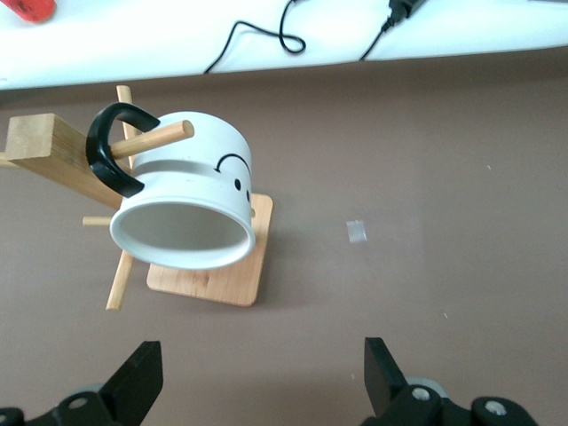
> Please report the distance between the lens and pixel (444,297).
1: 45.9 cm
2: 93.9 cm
1
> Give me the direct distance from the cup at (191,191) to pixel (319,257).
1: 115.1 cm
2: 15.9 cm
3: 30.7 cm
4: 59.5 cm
3
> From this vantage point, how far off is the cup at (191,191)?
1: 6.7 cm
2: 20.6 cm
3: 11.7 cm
2
